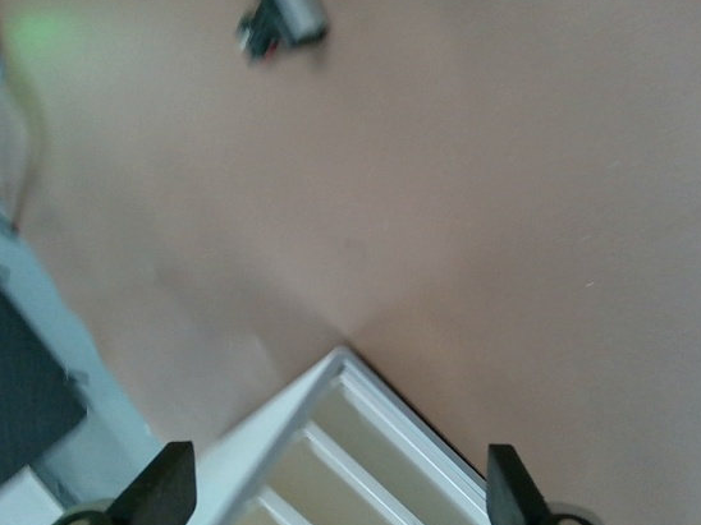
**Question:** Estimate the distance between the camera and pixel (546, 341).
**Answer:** 37.4 centimeters.

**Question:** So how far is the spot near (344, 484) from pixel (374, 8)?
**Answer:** 37.2 centimeters.

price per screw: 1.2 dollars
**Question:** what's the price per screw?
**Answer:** each screw costs 1.2 dollars.

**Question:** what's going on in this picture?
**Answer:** a two-fingered black gripper is held over a white slatted or divided object, with a small blurry dark and grey item near the top and a light blue area with a dark panel on the left.

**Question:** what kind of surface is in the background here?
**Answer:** a plain brownish-beige surface

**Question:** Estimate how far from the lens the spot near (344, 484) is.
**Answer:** 42.5 centimeters.

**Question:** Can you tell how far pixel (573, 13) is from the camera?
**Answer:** 27.1 centimeters.

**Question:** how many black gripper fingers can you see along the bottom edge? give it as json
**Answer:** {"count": 2}

